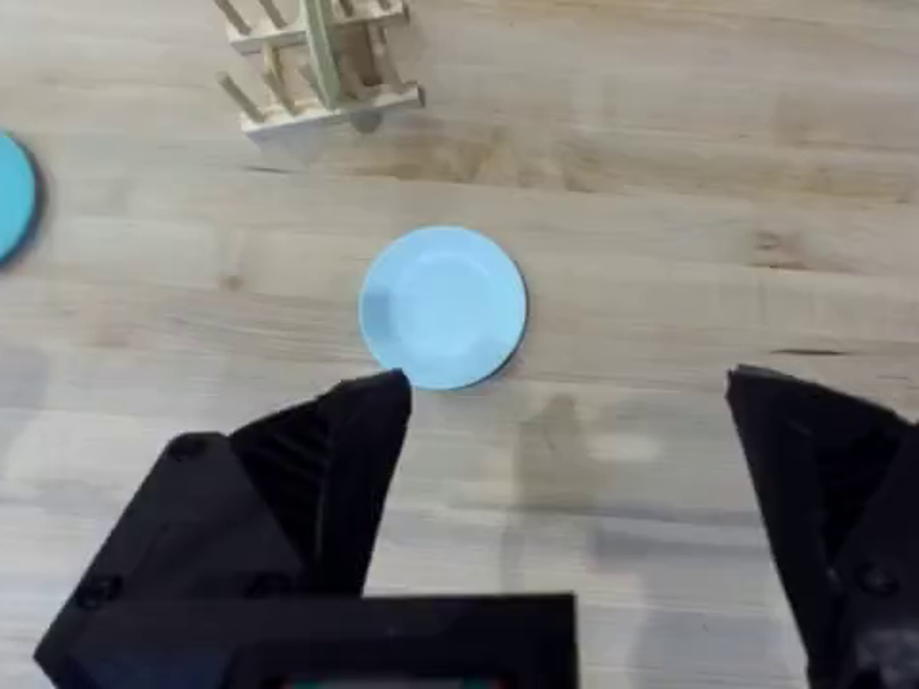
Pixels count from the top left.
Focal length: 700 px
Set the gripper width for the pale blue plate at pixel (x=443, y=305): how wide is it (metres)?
0.117 m

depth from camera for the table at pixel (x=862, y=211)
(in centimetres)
Estimated at 49.9 cm.

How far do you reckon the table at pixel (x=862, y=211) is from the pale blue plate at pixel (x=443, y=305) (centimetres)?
It's about 30.4 cm.

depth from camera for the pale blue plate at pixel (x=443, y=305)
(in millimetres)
The camera is 484 mm from the pale blue plate at pixel (x=443, y=305).

